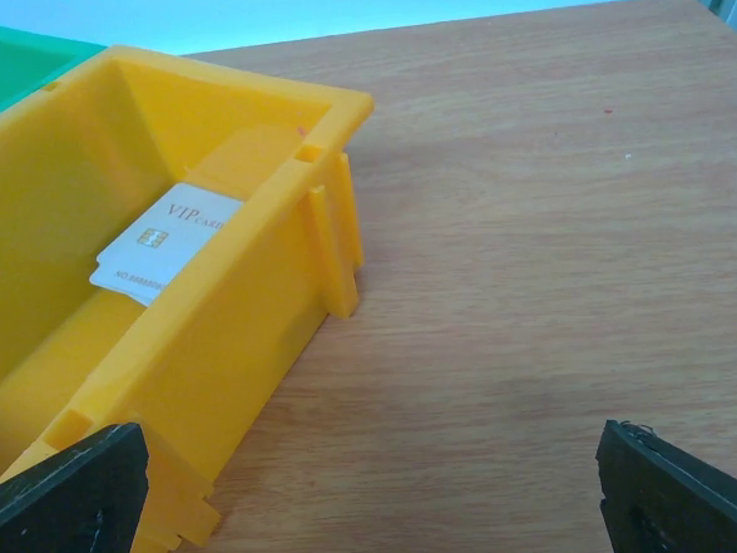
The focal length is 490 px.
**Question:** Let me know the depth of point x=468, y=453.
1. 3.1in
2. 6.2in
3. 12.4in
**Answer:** 2

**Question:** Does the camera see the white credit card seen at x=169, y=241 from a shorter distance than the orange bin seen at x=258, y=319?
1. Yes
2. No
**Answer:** 2

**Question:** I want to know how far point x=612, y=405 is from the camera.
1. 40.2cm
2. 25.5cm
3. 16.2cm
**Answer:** 3

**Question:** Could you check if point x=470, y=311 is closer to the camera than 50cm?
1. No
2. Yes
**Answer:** 2

